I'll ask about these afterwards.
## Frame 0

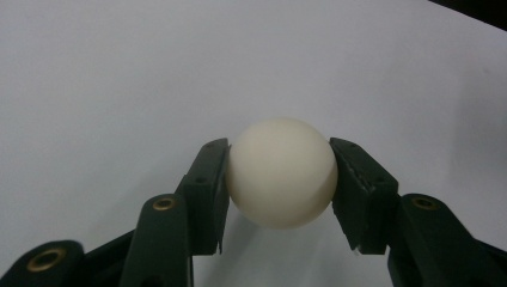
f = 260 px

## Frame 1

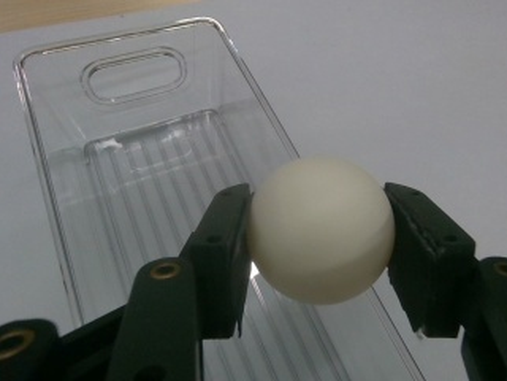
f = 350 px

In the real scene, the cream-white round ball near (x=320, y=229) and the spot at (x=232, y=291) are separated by 2.5 cm, point to point.
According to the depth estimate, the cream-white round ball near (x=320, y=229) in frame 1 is 6.9 cm from the camera.
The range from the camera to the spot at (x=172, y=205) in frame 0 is 6.5 cm.
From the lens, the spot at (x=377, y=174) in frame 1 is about 23.9 cm away.
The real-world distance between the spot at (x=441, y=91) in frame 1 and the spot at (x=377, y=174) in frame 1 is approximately 11.0 cm.
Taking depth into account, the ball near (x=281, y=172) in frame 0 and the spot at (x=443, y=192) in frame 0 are 13.9 cm apart.
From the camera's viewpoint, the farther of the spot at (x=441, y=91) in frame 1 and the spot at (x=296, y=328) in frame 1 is the spot at (x=441, y=91) in frame 1.
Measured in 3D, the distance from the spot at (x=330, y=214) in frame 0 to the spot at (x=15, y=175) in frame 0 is 16.2 cm.
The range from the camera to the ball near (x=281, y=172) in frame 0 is 6.9 cm.
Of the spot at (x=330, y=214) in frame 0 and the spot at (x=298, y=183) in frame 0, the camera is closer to the spot at (x=298, y=183) in frame 0.
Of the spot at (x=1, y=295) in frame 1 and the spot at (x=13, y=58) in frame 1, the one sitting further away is the spot at (x=13, y=58) in frame 1.
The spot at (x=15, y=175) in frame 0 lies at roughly 12.9 cm from the camera.
